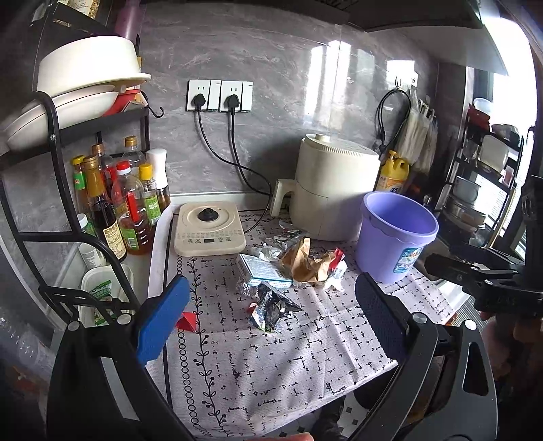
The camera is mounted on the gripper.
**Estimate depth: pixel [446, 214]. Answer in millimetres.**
637 millimetres.

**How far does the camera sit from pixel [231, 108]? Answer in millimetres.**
496 millimetres.

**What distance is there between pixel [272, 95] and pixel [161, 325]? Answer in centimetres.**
59.7 centimetres.

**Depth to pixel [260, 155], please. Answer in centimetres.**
61.1 centimetres.

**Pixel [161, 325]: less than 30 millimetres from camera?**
No.

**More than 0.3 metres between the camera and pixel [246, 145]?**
Yes.

